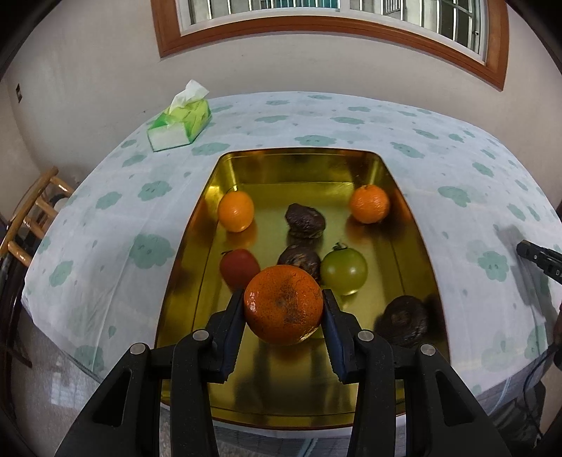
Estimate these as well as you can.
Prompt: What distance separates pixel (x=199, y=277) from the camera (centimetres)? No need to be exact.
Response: 17 centimetres

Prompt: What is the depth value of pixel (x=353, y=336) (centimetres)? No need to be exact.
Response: 7 centimetres

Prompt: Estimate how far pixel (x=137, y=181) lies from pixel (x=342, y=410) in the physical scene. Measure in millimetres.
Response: 397 millimetres

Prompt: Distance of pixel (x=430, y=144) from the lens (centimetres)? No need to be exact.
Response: 33 centimetres

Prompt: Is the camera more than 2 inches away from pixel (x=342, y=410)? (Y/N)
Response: Y

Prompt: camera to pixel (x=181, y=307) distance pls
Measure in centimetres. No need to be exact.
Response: 13 centimetres

